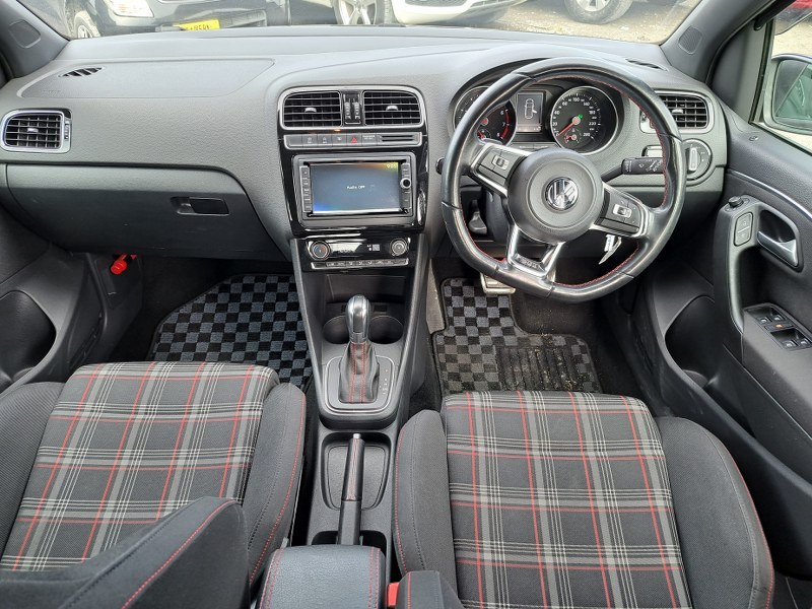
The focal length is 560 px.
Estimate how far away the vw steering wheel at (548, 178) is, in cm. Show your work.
Edges: (441, 179), (687, 179)
True size ≈ 38.3 cm
Apparent size = 687 − 441 = 246 px
Depth = focal length × true size ÷ apparent size = 560 × 38.3 ÷ 246 = 87.2 cm
